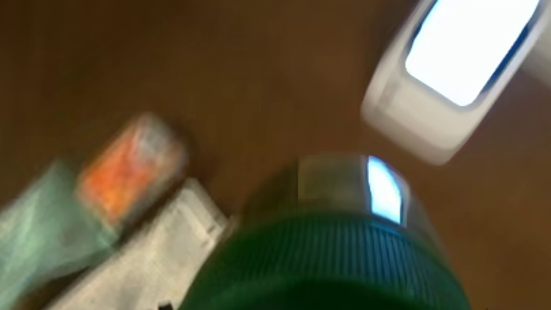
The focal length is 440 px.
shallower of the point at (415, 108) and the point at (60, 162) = The point at (415, 108).
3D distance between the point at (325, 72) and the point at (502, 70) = 16 cm.
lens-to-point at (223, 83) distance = 42 cm.
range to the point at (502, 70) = 32 cm.
